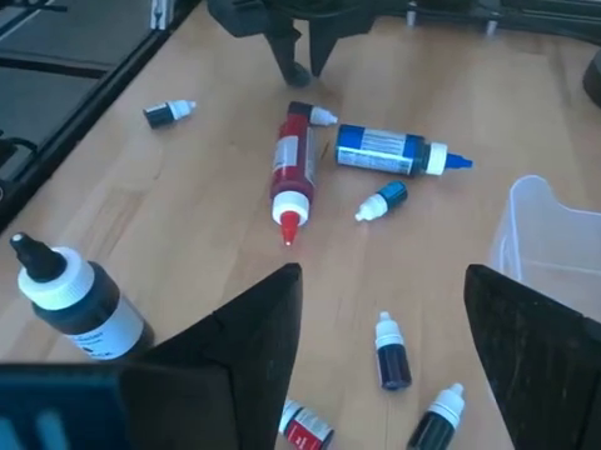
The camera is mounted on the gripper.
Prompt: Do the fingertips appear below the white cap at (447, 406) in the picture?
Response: no

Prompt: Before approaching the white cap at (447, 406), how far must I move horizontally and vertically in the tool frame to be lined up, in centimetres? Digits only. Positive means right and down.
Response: 4.8, 12.3

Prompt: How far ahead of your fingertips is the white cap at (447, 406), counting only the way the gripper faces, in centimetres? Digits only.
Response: 8.5

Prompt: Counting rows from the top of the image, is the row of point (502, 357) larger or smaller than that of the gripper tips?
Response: larger

